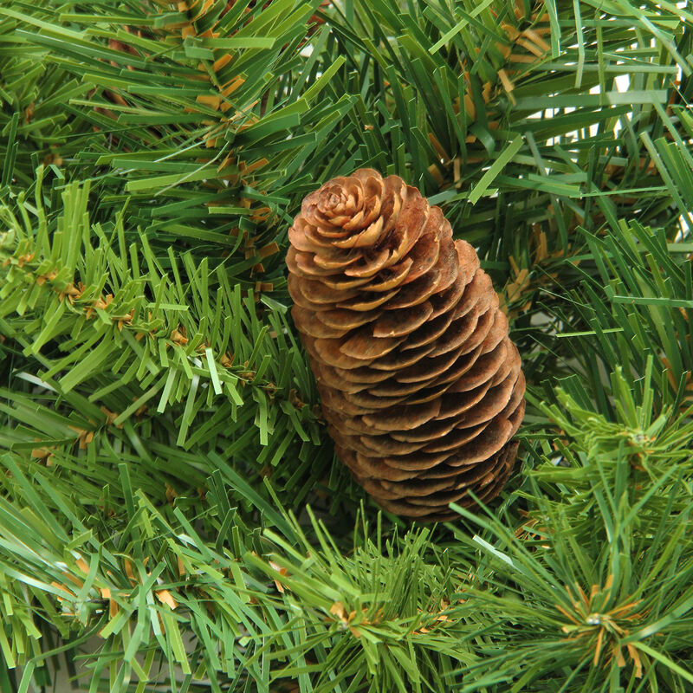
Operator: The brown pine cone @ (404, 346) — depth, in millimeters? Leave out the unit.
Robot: 229
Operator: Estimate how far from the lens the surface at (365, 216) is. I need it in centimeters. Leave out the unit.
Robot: 22.5
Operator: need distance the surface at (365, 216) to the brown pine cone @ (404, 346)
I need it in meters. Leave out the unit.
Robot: 0.025
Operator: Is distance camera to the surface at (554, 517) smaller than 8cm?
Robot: No.
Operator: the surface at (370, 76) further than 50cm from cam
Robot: No.
